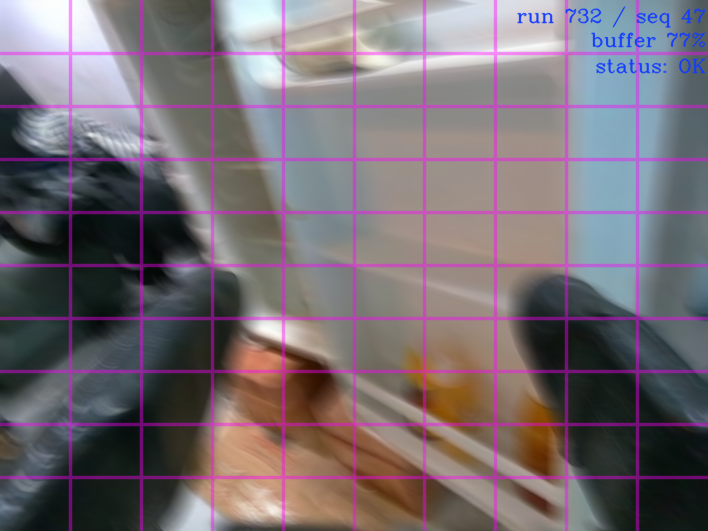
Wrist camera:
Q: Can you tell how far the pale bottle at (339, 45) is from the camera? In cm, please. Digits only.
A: 37.3
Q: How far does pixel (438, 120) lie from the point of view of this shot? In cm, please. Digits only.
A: 39.3
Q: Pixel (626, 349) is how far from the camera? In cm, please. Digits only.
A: 6.6
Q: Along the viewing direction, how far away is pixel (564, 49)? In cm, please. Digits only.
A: 23.1
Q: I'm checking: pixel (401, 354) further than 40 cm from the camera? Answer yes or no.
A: Yes.
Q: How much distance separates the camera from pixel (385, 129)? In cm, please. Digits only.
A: 45.1
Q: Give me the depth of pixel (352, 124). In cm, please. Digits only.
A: 48.1
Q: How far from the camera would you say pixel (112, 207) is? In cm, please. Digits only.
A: 125.5
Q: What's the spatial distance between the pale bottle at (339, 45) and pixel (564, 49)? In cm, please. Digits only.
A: 19.9
